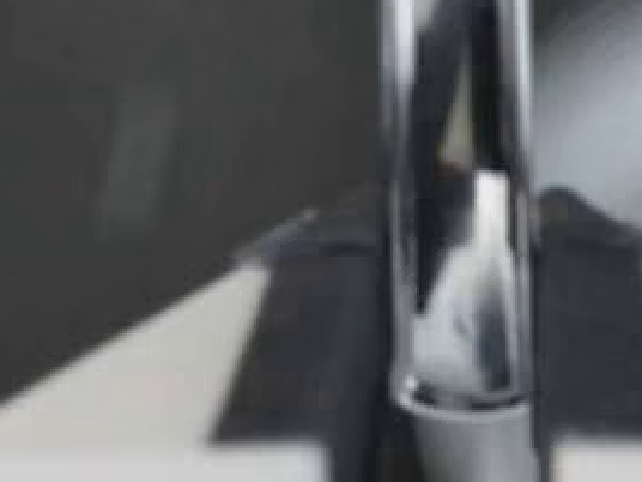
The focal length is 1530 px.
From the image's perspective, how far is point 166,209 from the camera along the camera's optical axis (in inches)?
19.27

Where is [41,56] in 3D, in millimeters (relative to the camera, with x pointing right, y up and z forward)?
(-95, 63, 532)

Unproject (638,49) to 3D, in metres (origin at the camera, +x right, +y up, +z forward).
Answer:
(0.106, 0.064, 0.503)

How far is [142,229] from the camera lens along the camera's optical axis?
48.7cm

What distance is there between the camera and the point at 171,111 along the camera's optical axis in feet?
1.676

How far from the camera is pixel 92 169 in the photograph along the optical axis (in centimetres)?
50.2

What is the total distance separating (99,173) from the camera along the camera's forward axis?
0.501 m

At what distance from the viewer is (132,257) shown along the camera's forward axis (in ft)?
1.578

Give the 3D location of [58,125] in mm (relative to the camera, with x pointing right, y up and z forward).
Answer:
(-86, 38, 514)

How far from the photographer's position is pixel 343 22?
1.722 feet

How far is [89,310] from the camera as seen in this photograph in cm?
47.3

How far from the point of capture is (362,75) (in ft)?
1.666
